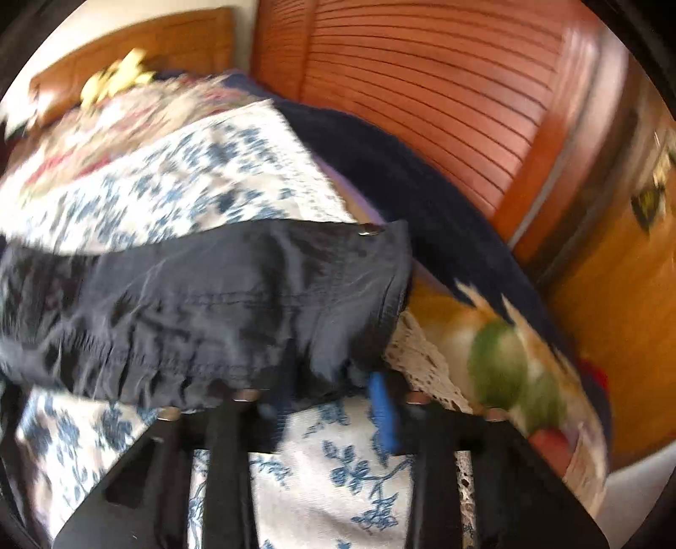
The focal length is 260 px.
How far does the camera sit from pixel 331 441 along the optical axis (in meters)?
0.110

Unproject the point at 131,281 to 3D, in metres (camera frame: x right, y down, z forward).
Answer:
(-0.160, 0.002, 0.163)

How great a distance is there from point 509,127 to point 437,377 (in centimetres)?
27.3

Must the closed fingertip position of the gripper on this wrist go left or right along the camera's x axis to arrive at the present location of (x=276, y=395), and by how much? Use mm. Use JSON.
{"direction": "left", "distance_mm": 20}

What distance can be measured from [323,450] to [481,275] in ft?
0.592

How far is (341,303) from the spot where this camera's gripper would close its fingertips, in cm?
2.8

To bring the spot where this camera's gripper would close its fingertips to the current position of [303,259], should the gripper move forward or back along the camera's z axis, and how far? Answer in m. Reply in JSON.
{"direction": "forward", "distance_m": 0.040}

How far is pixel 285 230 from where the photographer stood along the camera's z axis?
18.5 centimetres

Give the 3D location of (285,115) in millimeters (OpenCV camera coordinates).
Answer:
(-72, -261, 351)

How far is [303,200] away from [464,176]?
0.217 metres

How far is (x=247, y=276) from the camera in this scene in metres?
0.158

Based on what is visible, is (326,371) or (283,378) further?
(326,371)

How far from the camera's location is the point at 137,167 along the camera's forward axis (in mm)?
298

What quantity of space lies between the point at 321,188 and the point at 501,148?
8.44 inches

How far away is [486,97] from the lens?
0.207m

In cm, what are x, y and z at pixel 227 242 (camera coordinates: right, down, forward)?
(-7.6, -2.7, 17.8)

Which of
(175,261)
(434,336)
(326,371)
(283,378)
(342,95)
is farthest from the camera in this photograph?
(342,95)

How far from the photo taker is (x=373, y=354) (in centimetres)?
12.0

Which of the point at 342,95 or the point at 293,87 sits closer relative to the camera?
the point at 342,95

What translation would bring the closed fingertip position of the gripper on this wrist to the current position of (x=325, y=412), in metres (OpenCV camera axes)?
(-0.004, 0.031, -0.010)

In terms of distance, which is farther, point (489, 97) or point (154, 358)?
point (489, 97)

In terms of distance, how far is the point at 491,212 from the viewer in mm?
264

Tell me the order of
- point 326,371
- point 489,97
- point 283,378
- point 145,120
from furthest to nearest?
point 145,120 > point 489,97 > point 326,371 > point 283,378

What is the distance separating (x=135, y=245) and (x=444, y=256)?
0.296 m

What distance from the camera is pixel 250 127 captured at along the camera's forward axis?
1.068ft

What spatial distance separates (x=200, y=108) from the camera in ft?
1.319
